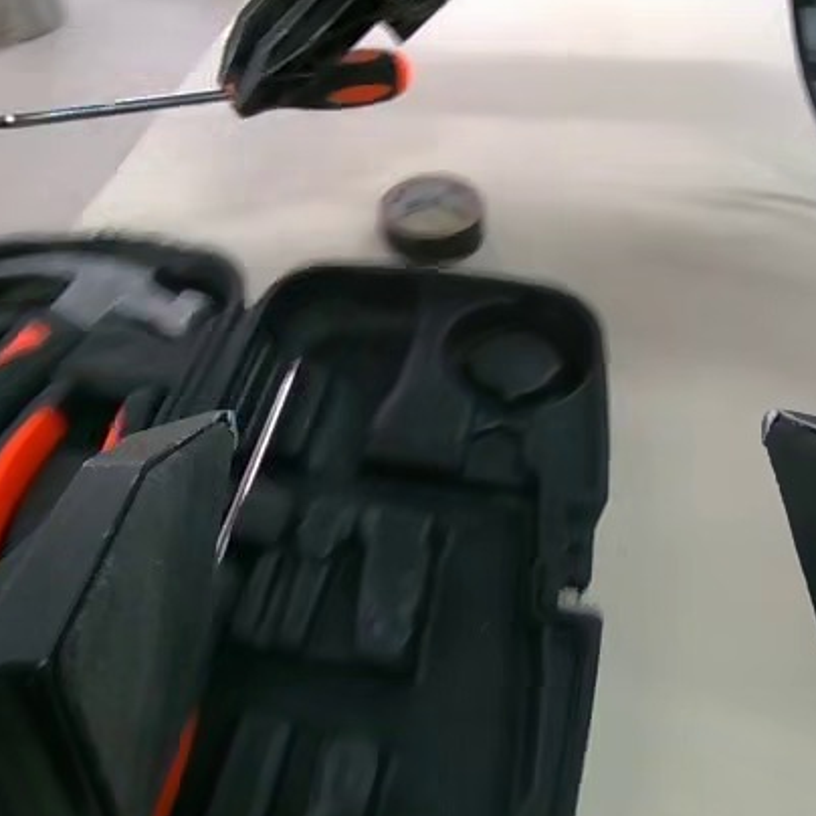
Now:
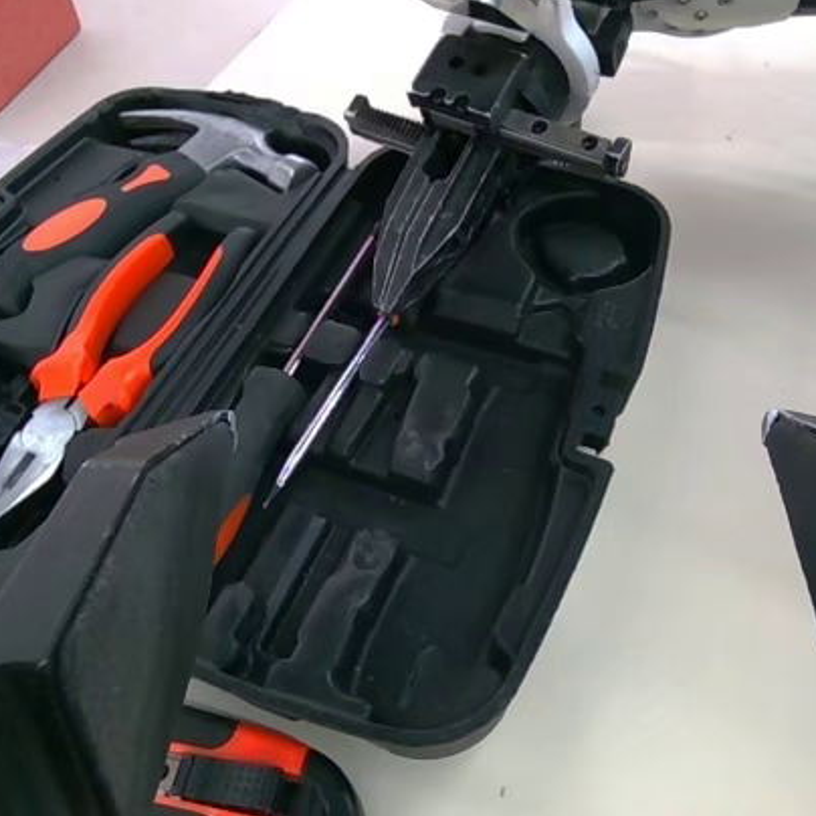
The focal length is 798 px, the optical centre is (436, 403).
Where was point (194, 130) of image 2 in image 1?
[69, 278]
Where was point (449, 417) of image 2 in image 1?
[409, 581]
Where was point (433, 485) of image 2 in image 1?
[405, 666]
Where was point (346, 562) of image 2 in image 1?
[323, 787]
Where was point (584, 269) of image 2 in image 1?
[521, 384]
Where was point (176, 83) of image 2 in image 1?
[41, 226]
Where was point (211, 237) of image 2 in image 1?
[105, 404]
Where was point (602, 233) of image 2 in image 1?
[533, 341]
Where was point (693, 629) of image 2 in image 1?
[716, 780]
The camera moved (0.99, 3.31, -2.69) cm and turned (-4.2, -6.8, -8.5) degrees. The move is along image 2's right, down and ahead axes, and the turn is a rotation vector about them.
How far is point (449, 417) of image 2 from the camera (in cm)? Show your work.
Match in image 1: (409, 581)
Lens distortion: small
Corrected for the turn = (409, 581) rotated by (4.2, 6.8, 8.5) degrees = (482, 522)
Disparity in y = 522 - 417 = 105 px
Pixels from centre = 522 - 403 = 119 px
Depth = (focal length · move down - pixels from centre · move ahead) / disparity = (798 · 3.31 - 119 · (-2.69)) / 105 = (2641.38 - (-320.11)) / 105 = 2961.49 / 105 = 28.2 cm
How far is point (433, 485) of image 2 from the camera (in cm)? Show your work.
Match in image 1: (405, 666)
Lens distortion: small
Corrected for the turn = (405, 666) rotated by (4.2, 6.8, 8.5) degrees = (466, 602)
Disparity in y = 602 - 485 = 117 px
Pixels from centre = 602 - 403 = 199 px
Depth = (focal length · move down - pixels from centre · move ahead) / disparity = (798 · 3.31 - 199 · (-2.69)) / 117 = (2641.38 - (-535.31)) / 117 = 3176.69 / 117 = 27.2 cm
